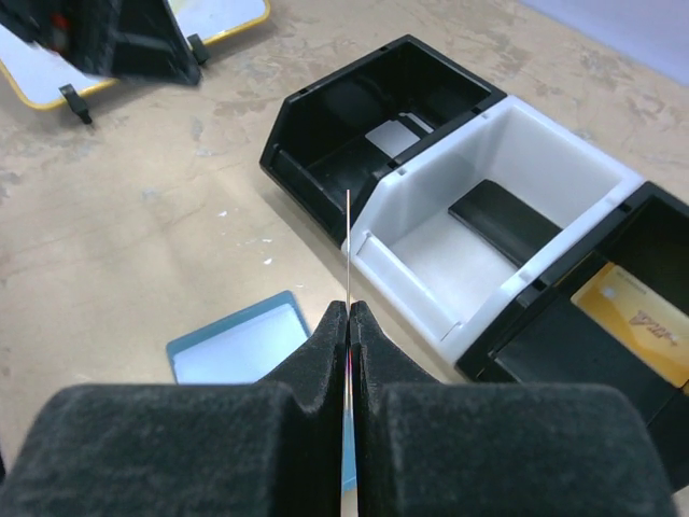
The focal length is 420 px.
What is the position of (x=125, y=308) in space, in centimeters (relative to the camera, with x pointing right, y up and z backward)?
(-18.7, -3.7, -34.7)

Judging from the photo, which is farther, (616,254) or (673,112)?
(673,112)

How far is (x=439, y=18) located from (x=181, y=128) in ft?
1.160

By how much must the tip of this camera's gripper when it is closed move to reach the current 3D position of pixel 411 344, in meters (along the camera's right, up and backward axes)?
(0.047, -0.044, -0.170)

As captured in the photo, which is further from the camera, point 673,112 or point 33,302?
point 673,112

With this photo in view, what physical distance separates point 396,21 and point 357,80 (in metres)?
0.227

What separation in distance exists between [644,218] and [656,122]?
0.652 feet

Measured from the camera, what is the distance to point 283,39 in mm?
534

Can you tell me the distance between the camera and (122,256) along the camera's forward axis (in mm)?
373

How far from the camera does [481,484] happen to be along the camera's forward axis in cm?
3.0

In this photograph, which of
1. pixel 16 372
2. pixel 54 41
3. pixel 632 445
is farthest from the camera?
pixel 16 372

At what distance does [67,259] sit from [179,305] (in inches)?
4.90

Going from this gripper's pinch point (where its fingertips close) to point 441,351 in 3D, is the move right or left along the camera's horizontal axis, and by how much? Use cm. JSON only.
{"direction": "right", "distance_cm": 6.2}

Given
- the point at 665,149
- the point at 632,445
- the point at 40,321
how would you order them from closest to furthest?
the point at 632,445 < the point at 40,321 < the point at 665,149

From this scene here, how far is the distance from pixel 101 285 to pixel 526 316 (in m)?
0.340

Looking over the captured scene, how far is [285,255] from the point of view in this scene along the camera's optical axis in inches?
14.38

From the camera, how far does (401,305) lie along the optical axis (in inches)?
11.90

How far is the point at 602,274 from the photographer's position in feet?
1.102

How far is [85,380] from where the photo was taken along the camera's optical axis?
31.7cm

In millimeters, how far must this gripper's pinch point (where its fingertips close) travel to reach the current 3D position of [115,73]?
206

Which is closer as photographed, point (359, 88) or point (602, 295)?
point (602, 295)

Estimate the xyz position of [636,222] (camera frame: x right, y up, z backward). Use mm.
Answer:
(207, 30, -304)

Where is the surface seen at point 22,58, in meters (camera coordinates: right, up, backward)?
(-0.344, 0.214, -0.436)

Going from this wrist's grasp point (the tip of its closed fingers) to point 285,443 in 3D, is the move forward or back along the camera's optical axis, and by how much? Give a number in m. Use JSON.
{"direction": "back", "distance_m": 0.111}

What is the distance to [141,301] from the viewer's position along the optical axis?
35.0 centimetres

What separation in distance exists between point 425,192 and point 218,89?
300mm

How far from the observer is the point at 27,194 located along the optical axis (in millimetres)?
419
